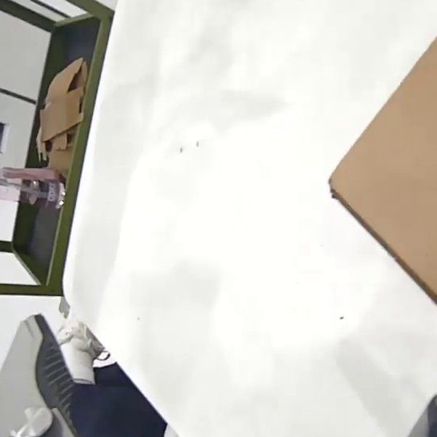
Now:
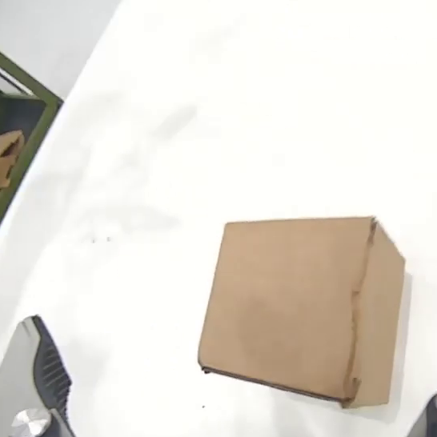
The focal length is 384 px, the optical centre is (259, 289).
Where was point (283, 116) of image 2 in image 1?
out of view
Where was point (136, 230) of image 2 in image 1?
[229, 125]
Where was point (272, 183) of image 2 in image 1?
[402, 18]
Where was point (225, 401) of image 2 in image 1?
[372, 310]
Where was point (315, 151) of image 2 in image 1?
out of view
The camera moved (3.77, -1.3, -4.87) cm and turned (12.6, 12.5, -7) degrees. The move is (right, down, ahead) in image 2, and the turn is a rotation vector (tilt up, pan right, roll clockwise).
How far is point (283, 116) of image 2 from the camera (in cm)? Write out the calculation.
Match in image 1: out of view, so can't triangulate
Estimated depth ≈ 31.9 cm
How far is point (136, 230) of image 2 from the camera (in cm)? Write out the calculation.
Match in image 1: (229, 125)
Lens distortion: small
Without the rotation = (229, 125) rotated by (-12.6, -12.5, 7) degrees = (162, 207)
Disparity in x = 162 - 136 = 26 px
Pixels from centre = 162 - 259 = -97 px
Depth = (focal length · move right - pixels from centre · move ahead) / disparity = (384 · 3.77 - (-97) · (-4.87)) / 26 = (1447.68 - 472.39) / 26 = 975.29 / 26 = 37.5 cm
